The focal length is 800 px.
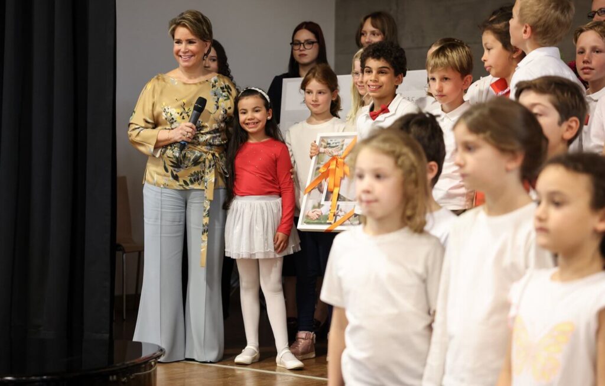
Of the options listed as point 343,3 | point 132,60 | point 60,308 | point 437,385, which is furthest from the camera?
point 343,3

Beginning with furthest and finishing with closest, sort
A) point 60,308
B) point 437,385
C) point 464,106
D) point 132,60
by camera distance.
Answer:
point 132,60, point 60,308, point 464,106, point 437,385

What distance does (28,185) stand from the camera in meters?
4.13

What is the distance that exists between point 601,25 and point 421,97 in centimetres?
124

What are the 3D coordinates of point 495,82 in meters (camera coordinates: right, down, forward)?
(0.82, -0.47, 3.41)

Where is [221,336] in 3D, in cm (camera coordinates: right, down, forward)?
(-42, 75, 421)

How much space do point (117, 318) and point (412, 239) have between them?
13.0ft

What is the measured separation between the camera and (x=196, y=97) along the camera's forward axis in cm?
409

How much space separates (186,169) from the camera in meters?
4.10

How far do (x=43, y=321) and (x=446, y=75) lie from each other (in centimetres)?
230

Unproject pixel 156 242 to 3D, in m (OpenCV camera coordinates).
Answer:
(-0.75, 0.25, 4.13)

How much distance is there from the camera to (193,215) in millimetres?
4164

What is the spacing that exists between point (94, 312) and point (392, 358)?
7.67 feet

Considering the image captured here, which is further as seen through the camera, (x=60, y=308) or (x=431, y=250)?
(x=60, y=308)

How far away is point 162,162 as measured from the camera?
4102 millimetres

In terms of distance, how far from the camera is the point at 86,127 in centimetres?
405

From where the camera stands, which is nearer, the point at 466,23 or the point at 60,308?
the point at 60,308

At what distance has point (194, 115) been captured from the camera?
393 centimetres

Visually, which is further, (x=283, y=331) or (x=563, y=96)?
(x=283, y=331)

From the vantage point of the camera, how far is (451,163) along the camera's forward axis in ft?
10.2

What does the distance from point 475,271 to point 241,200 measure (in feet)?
7.73

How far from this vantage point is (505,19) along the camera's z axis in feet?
10.5

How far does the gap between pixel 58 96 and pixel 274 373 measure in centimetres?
173
